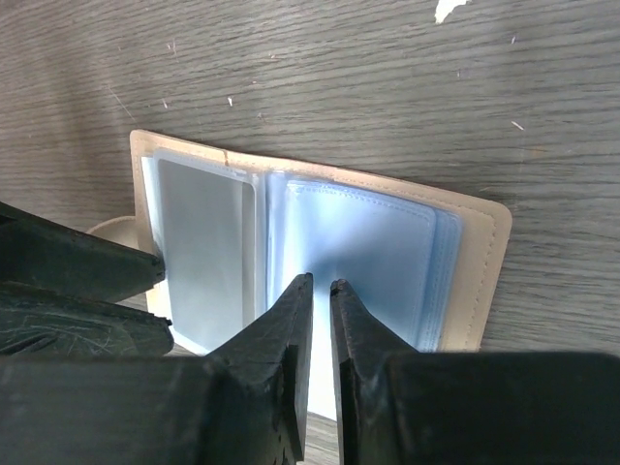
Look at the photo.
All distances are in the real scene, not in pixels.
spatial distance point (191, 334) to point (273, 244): 74 millimetres
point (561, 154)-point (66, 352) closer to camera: point (561, 154)
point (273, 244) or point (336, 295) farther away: point (273, 244)
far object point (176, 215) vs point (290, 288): point (176, 215)
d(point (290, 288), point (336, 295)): 16 millimetres
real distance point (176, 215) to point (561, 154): 146 millimetres
